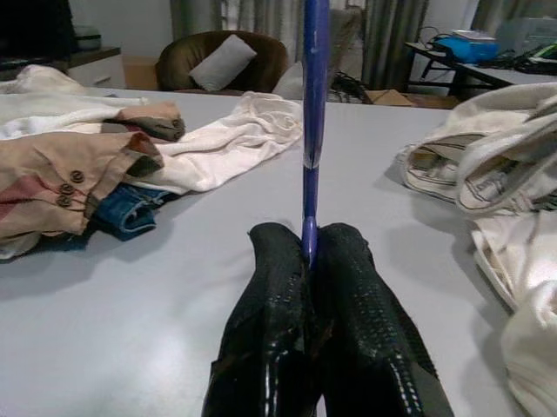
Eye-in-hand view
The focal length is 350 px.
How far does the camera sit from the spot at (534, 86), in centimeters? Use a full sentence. In this image, the depth of the spot at (534, 86) is roughly 49.2 centimeters.
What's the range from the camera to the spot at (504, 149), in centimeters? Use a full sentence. The spot at (504, 149) has a depth from the camera of 30.0 centimeters.
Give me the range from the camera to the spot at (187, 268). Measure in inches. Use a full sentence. The estimated depth of the spot at (187, 268) from the camera is 11.2 inches.
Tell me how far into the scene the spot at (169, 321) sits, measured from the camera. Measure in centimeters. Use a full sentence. The depth of the spot at (169, 321) is 23.8 centimeters.
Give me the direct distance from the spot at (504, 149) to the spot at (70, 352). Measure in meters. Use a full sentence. Between the spot at (504, 149) and the spot at (70, 352), the distance is 0.364 meters.
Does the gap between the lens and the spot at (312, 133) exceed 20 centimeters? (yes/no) No.
